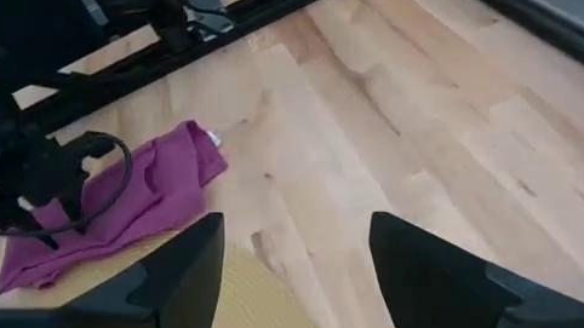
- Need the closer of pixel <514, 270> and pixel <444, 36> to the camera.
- Pixel <514, 270>.
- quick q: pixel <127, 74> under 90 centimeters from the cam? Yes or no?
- Yes.
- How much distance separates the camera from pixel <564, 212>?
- 32 centimeters.
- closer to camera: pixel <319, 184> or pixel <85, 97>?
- Pixel <319, 184>.
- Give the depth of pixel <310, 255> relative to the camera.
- 35 centimeters.
